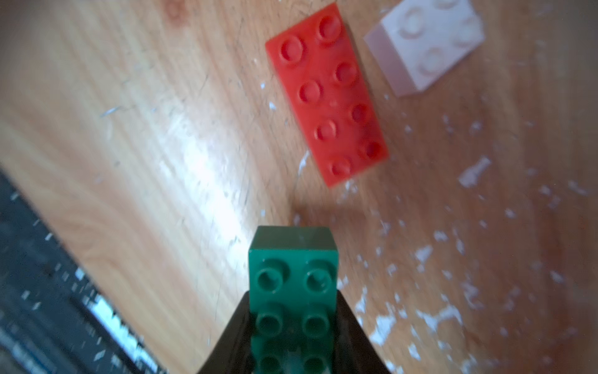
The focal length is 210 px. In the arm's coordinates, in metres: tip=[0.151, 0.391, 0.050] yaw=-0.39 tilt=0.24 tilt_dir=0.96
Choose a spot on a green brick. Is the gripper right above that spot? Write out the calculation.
Green brick: at (293, 275)
Where the gripper would land: (294, 301)
Offset right in the image ≈ -0.001 m
Offset up in the image ≈ 0.024 m
Image right, in the arm's axes = (cos(yaw), sin(yaw)) = (cos(-0.39), sin(-0.39)) = (0.925, -0.380)
Image up, in the arm's axes = (-sin(yaw), cos(yaw)) = (0.380, 0.925)
Move = offset right * image right + offset up * image up = -0.001 * (0.925, -0.380) + 0.024 * (0.380, 0.925) = (0.008, 0.023) m
Goal = tip + move = (0.151, 0.391) + (0.008, 0.023) = (0.159, 0.414) m
Distance to move = sqrt(0.008^2 + 0.023^2) = 0.024 m
Lined up (within 0.02 m)? 0.024 >= 0.02, so no
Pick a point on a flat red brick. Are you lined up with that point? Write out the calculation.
Flat red brick: at (326, 97)
Where the gripper would land: (294, 301)
Offset right in the image ≈ 0.013 m
Offset up in the image ≈ 0.083 m
Image right, in the arm's axes = (cos(yaw), sin(yaw)) = (cos(-0.39), sin(-0.39)) = (0.925, -0.380)
Image up, in the arm's axes = (-sin(yaw), cos(yaw)) = (0.380, 0.925)
Move = offset right * image right + offset up * image up = 0.013 * (0.925, -0.380) + 0.083 * (0.380, 0.925) = (0.044, 0.072) m
Goal = tip + move = (0.151, 0.391) + (0.044, 0.072) = (0.195, 0.463) m
Distance to move = sqrt(0.044^2 + 0.072^2) = 0.084 m
Lined up (within 0.02 m)? 0.084 >= 0.02, so no
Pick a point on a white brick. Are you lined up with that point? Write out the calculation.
White brick: at (427, 45)
Where the gripper would land: (294, 301)
Offset right in the image ≈ 0.053 m
Offset up in the image ≈ 0.102 m
Image right, in the arm's axes = (cos(yaw), sin(yaw)) = (cos(-0.39), sin(-0.39)) = (0.925, -0.380)
Image up, in the arm's axes = (-sin(yaw), cos(yaw)) = (0.380, 0.925)
Move = offset right * image right + offset up * image up = 0.053 * (0.925, -0.380) + 0.102 * (0.380, 0.925) = (0.088, 0.074) m
Goal = tip + move = (0.151, 0.391) + (0.088, 0.074) = (0.239, 0.465) m
Distance to move = sqrt(0.088^2 + 0.074^2) = 0.115 m
Lined up (within 0.02 m)? 0.115 >= 0.02, so no
